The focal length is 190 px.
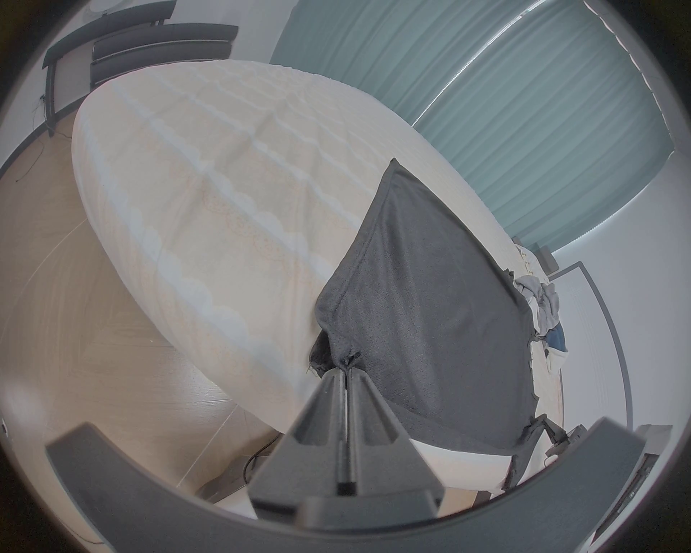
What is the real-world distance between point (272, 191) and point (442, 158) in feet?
3.640

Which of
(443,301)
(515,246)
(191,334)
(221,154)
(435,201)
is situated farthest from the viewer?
(515,246)

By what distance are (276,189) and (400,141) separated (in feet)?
1.790

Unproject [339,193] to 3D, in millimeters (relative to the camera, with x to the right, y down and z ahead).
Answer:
(-6, -95, 203)

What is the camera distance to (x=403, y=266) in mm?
193

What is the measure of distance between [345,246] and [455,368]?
17.2 cm

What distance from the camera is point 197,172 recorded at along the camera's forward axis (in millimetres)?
121

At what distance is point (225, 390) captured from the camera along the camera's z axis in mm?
105

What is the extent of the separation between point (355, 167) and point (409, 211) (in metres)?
0.104

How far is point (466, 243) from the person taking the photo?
34.0cm

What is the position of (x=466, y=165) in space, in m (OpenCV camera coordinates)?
(0.988, -0.907, 1.214)

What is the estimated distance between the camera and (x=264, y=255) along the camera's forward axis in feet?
0.417

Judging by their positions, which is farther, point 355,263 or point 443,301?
point 443,301

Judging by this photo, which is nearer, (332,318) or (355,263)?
(332,318)

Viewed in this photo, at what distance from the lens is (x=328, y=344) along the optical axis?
12.0 cm

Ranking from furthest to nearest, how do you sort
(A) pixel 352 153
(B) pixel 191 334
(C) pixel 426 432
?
(A) pixel 352 153 > (C) pixel 426 432 > (B) pixel 191 334

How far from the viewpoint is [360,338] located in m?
0.130

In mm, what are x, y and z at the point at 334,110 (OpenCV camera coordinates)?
(-26, -393, 351)

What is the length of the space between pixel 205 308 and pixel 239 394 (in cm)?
6.2

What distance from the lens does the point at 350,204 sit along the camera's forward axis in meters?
0.205

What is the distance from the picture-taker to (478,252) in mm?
360

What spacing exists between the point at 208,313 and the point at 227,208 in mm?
81

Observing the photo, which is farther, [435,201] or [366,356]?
[435,201]
